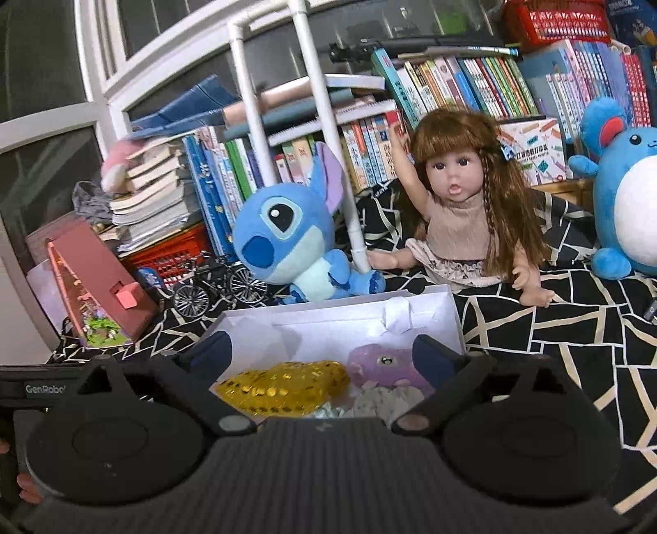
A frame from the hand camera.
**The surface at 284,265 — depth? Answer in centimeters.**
36.1 cm

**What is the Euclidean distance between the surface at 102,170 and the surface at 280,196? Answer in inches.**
17.9 in

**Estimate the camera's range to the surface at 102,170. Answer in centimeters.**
50.1 cm

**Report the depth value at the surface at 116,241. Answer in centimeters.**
50.7 cm

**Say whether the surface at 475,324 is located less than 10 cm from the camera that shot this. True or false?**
false

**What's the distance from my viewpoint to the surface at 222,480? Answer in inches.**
1.5 in

